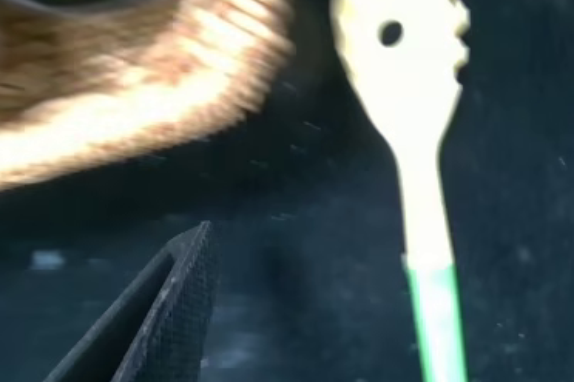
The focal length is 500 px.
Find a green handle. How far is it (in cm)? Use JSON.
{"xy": [429, 281], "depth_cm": 16.7}
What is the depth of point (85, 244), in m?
0.154
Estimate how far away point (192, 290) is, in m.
0.104
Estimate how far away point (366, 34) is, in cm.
15.3
